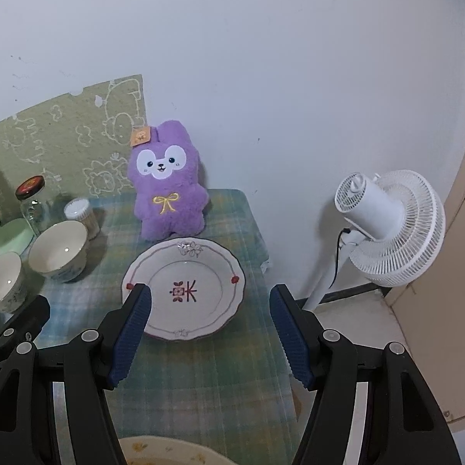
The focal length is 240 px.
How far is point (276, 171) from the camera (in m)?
0.533
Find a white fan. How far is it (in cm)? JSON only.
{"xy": [396, 213], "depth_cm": 38.8}
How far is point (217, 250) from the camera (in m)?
0.367
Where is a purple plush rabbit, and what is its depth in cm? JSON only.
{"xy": [163, 168], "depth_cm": 39.5}
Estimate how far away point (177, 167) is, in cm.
40.2
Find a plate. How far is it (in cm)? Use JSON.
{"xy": [195, 279], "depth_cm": 35.7}
